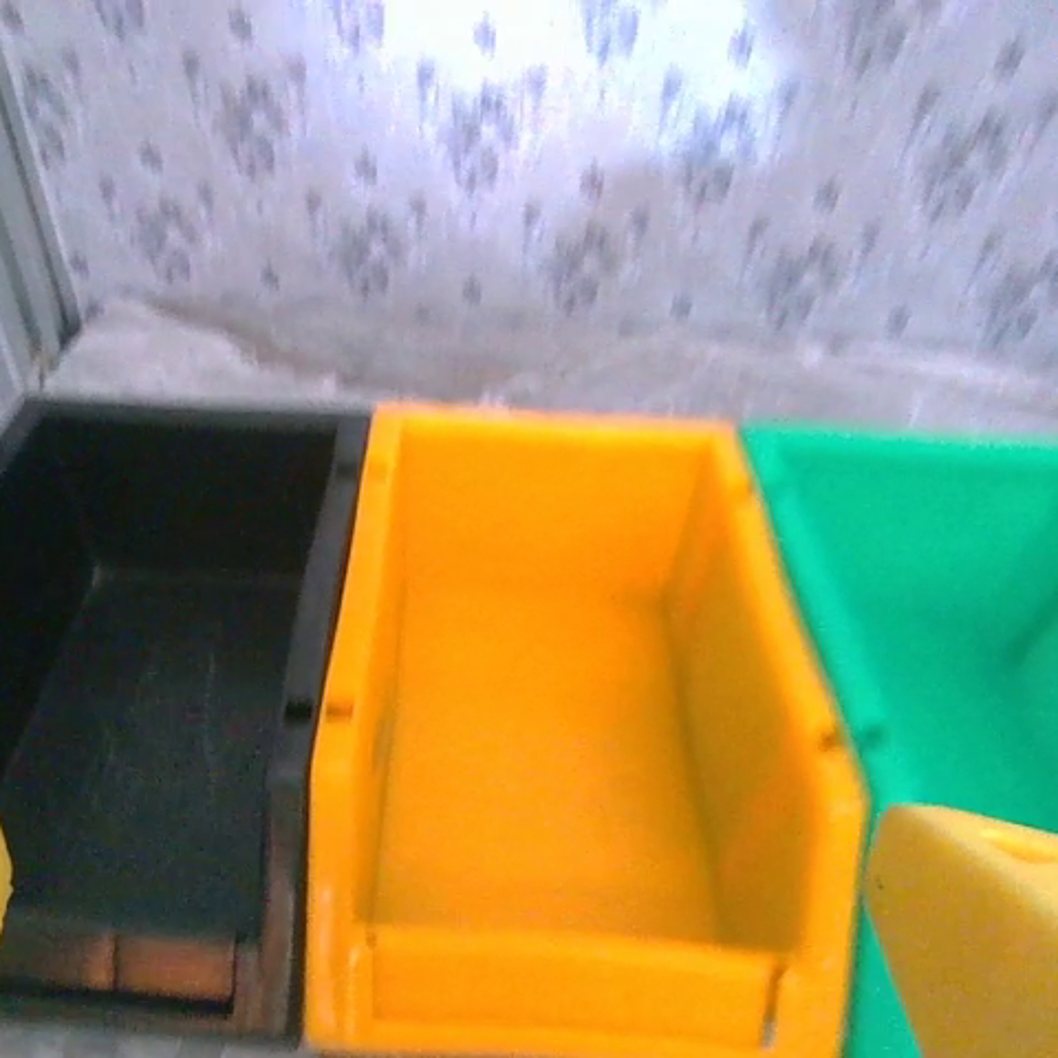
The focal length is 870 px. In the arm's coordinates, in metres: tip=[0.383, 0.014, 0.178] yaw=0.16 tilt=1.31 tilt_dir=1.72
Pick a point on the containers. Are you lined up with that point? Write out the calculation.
Containers: pixel (545, 752)
Where the gripper would land if it went straight down: below the image
Offset right in the image: about 0.041 m
Offset up in the image: about 0.120 m
Image right, in the arm's axes = (cos(yaw), sin(yaw)) = (cos(0.16), sin(0.16)) = (0.987, 0.159)
Image up, in the arm's axes = (-sin(yaw), cos(yaw)) = (-0.159, 0.987)
Move = offset right * image right + offset up * image up = 0.041 * (0.987, 0.159) + 0.120 * (-0.159, 0.987) = (0.021, 0.125) m
New position = tip + move = (0.383, 0.014) + (0.021, 0.125) = (0.404, 0.139) m
Distance to move = sqrt(0.021^2 + 0.125^2) = 0.127 m
Lined up (within 0.02 m)? 0.127 >= 0.02, so no
